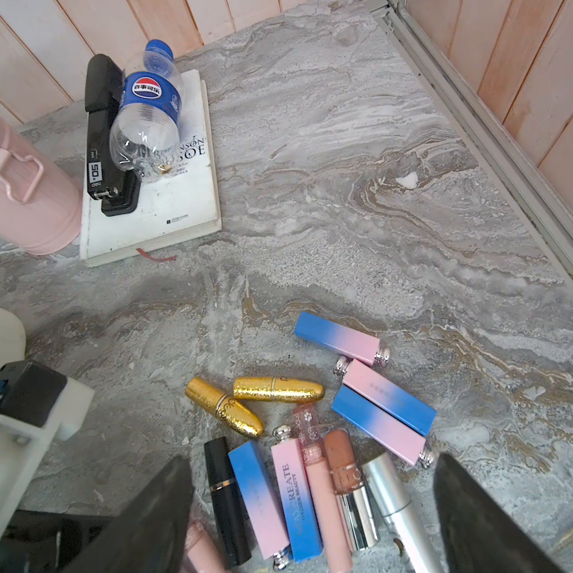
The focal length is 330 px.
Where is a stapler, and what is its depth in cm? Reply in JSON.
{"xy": [114, 187], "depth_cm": 33.1}
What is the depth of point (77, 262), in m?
0.36
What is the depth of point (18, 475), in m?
0.17
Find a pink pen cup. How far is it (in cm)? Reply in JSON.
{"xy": [7, 189], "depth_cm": 29.5}
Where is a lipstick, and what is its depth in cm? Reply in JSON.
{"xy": [347, 475], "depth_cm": 23.3}
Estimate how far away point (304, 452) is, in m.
0.25
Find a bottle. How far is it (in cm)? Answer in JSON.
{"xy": [143, 136], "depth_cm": 31.4}
